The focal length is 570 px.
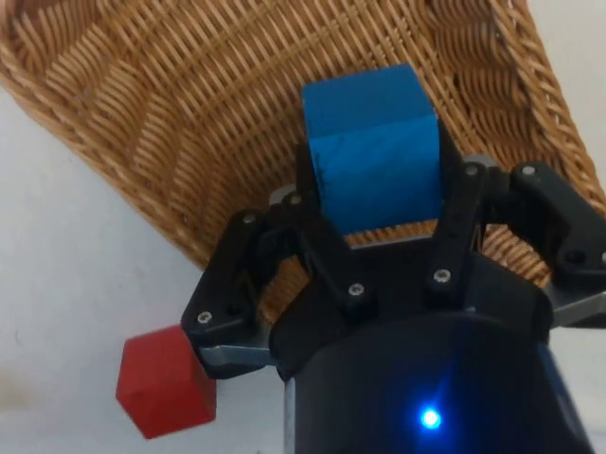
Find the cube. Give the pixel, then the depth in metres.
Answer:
(373, 157), 0.194 metres

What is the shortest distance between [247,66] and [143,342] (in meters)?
0.208

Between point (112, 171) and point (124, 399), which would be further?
point (124, 399)

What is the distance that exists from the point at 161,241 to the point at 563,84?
0.830 ft

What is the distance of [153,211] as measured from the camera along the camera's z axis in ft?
0.877

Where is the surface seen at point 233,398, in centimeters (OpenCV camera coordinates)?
(-5.6, 12.7, 45.4)

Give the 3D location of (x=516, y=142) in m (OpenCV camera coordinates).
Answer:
(0.113, -0.051, 0.310)

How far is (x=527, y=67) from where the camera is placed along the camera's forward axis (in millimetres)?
258

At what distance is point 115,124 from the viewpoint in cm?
26.0

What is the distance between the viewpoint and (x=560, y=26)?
1.009 feet

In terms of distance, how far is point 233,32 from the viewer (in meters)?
0.276

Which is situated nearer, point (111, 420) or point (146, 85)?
point (146, 85)

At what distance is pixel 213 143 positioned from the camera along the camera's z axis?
1.011ft

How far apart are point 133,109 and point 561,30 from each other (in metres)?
0.225

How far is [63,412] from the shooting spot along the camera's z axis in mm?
440

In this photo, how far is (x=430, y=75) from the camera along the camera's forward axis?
30.3cm

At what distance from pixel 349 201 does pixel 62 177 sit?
19.4cm

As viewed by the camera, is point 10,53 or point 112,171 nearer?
point 10,53
